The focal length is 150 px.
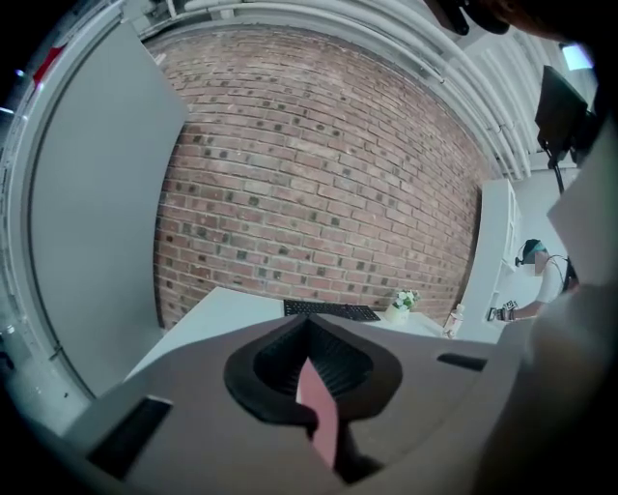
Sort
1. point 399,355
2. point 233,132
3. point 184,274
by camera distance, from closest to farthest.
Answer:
1. point 399,355
2. point 233,132
3. point 184,274

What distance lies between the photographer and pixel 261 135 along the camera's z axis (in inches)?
20.86

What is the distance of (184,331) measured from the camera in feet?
0.966

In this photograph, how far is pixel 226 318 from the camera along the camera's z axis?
414 millimetres

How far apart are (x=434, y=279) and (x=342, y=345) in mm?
1162

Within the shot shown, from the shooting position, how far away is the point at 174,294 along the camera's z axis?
558mm

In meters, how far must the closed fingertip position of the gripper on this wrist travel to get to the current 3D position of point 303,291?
0.575

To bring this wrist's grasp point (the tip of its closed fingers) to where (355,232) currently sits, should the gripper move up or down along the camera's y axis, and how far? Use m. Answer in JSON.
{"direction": "up", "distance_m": 0.116}

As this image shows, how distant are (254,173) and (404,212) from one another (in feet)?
2.522

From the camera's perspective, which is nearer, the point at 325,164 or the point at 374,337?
the point at 374,337

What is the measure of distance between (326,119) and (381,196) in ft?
1.519

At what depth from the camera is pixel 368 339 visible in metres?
0.066

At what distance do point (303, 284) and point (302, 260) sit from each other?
11.5 centimetres

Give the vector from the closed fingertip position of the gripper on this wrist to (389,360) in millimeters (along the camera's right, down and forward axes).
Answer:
(27, -5, -62)

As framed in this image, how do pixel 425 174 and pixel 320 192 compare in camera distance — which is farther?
pixel 425 174

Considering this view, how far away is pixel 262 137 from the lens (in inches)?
20.94

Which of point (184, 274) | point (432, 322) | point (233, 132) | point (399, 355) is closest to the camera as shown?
point (399, 355)

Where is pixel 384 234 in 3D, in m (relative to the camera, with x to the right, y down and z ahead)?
(0.396, -0.058, 0.693)

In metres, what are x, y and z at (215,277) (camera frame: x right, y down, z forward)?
(-0.412, 0.145, 0.586)

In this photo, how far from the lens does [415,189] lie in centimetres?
69.3

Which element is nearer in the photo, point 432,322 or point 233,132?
point 233,132

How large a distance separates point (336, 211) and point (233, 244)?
1.548 feet

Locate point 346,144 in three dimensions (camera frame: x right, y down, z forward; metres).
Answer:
(0.183, -0.478, 0.595)

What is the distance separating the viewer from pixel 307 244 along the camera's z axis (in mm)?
634

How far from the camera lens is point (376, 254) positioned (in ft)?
2.298

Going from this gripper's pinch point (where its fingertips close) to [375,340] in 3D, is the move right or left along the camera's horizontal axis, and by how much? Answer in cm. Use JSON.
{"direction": "right", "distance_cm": 2.8}

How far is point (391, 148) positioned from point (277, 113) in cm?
60.3
